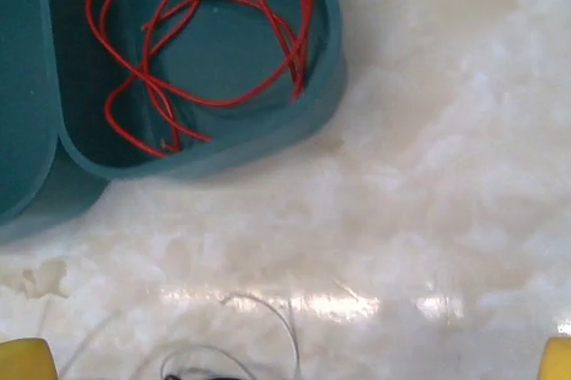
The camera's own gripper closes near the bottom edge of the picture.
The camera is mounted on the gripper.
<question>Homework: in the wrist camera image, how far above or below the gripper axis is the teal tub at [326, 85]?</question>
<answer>12 mm up in the tool frame.</answer>
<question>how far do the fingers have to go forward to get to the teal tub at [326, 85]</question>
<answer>Close to 153 mm.</answer>
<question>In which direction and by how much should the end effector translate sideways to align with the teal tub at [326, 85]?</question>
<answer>Looks like 14 mm to the right.</answer>
